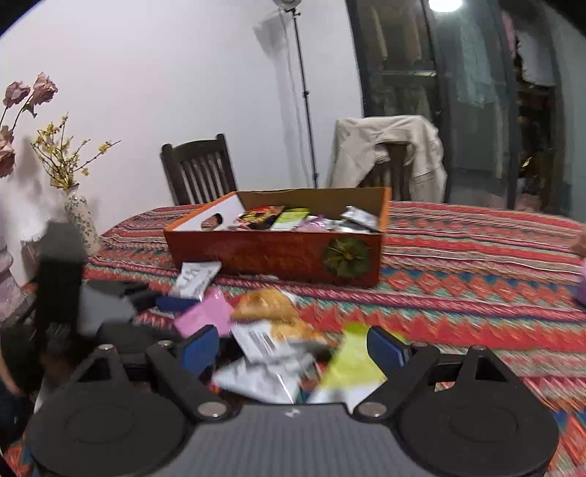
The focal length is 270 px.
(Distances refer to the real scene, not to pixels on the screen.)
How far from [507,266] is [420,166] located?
0.915 metres

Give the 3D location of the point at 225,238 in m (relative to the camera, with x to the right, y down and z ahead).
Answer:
(-0.090, -0.034, 0.351)

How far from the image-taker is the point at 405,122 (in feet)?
3.368

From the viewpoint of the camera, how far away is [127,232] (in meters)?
0.677

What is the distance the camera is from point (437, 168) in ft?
3.376

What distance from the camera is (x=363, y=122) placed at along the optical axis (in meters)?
1.107

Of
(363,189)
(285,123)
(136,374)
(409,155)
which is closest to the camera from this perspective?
(136,374)

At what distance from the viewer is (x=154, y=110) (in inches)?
32.38

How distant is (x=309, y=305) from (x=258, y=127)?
1534 millimetres

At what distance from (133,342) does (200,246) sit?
232mm

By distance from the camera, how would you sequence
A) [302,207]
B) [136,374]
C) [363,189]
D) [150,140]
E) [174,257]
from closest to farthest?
[136,374] → [174,257] → [363,189] → [302,207] → [150,140]

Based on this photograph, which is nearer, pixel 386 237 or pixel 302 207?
pixel 386 237

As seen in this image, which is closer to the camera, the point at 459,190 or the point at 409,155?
the point at 409,155

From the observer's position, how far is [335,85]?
1.566 meters

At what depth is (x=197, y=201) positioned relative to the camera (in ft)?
3.525

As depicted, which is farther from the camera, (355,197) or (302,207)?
(302,207)

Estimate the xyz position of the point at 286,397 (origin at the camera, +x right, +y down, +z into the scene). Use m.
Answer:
(-0.005, 0.091, 0.171)

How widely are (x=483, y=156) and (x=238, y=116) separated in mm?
1971

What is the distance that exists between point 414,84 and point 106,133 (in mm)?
1936

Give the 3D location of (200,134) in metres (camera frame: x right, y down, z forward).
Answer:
(-0.425, -0.593, 1.090)

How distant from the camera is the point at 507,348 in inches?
7.41

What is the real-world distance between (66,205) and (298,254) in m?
0.624

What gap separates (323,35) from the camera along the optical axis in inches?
54.58
